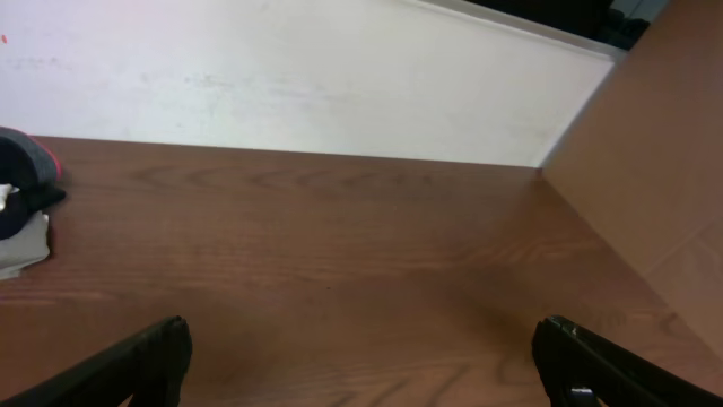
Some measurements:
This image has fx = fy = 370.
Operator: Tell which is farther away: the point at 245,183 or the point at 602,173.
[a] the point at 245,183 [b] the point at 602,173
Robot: b
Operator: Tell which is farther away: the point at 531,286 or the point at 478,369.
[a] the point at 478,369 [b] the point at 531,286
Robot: b
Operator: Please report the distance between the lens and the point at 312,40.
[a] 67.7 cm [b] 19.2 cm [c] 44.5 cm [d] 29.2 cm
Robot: a
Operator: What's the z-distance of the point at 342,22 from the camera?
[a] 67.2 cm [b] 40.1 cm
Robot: a
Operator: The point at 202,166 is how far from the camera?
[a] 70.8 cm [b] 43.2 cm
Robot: a
